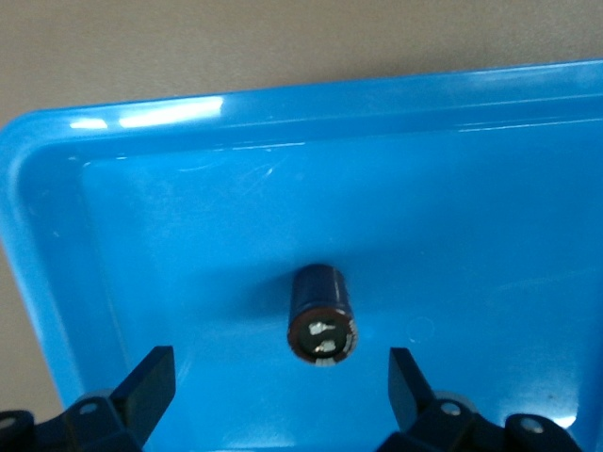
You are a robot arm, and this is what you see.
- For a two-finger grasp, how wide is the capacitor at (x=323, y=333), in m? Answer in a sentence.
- The real-world width of the capacitor at (x=323, y=333) is close to 0.027 meters.
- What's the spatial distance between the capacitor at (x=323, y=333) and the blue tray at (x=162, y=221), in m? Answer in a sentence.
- distance from the capacitor at (x=323, y=333) to the blue tray at (x=162, y=221) is roughly 0.100 meters
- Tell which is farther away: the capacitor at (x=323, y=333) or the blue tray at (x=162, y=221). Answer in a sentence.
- Of the capacitor at (x=323, y=333) and the blue tray at (x=162, y=221), the more remote from the camera is the blue tray.
